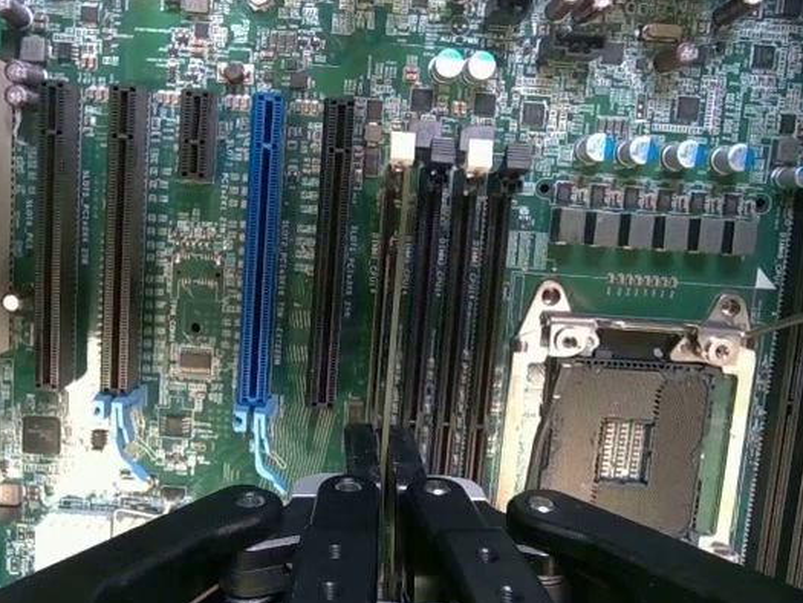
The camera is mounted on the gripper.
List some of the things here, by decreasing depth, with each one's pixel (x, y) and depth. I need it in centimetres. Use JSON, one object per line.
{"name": "white plastic connector", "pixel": [60, 536], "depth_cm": 18.4}
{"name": "white plastic connector", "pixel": [403, 144], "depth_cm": 16.3}
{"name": "white plastic connector", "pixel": [479, 152], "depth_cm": 16.1}

